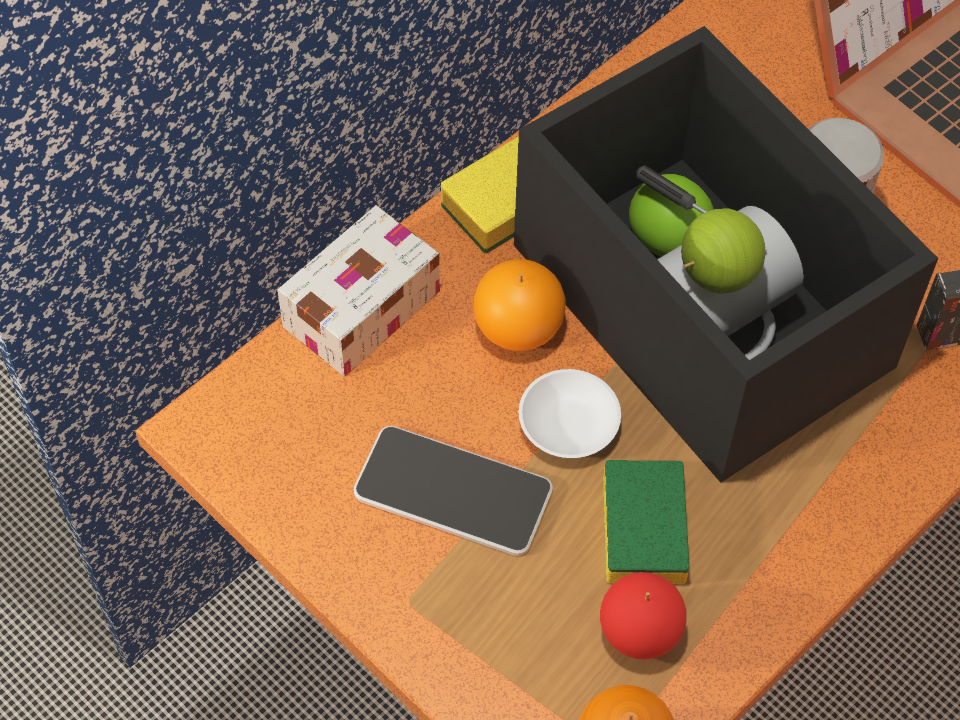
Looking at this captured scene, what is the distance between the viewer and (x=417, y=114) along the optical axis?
2047mm

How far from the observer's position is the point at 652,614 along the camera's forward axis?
1.468 meters

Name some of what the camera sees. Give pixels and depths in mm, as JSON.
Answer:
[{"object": "box", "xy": [359, 290], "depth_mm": 1624}, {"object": "bowl", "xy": [569, 413], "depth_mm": 1629}]

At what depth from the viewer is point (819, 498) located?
159.3 centimetres

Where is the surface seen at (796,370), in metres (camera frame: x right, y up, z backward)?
(0.253, -0.008, -1.507)

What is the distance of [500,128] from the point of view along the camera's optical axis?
7.267 ft

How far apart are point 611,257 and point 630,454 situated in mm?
177

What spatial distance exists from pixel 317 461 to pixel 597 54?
861mm

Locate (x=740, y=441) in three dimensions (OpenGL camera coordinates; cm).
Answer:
(21.5, -6.7, -155.1)

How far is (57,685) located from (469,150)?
2.857 ft

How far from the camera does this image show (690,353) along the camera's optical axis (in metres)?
1.518

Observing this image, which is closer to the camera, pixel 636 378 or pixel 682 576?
pixel 682 576

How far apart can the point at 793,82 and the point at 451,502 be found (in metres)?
0.569

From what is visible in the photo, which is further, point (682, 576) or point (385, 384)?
point (385, 384)

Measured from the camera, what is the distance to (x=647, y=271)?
59.36 inches

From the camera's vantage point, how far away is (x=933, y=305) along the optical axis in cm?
163.3

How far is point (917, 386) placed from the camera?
1652mm

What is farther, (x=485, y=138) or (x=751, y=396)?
(x=485, y=138)
